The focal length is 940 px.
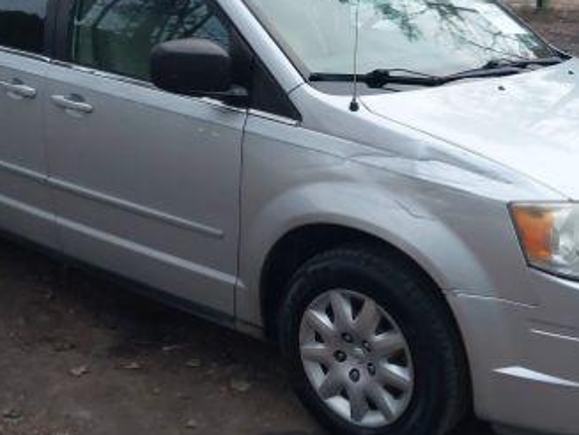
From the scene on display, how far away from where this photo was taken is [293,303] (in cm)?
347

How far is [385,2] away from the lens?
13.4 ft

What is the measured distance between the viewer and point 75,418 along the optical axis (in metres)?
3.71

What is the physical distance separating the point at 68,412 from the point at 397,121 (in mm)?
1749

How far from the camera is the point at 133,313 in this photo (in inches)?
185

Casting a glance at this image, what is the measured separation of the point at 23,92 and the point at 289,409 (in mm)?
1932

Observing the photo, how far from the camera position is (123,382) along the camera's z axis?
158 inches

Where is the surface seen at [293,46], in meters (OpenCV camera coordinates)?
(0.01, -0.65, 3.58)

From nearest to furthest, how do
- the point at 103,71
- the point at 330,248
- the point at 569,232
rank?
the point at 569,232 < the point at 330,248 < the point at 103,71

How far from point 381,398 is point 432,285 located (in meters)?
0.48

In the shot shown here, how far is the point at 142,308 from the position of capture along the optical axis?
4.77 metres

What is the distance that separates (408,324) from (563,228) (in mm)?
612

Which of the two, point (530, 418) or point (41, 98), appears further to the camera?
point (41, 98)

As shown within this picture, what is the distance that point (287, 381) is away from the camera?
158 inches

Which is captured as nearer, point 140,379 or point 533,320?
point 533,320

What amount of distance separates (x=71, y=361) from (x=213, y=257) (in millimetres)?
936

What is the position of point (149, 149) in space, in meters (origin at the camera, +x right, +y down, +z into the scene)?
(-0.57, -0.28, 3.86)

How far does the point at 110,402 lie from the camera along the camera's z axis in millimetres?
3839

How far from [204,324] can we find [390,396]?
1498 millimetres

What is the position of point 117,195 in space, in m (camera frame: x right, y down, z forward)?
(-0.74, -0.10, 4.05)

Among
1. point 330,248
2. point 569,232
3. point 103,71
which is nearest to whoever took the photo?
point 569,232

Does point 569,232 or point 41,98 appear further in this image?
point 41,98

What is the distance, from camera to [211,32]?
371cm
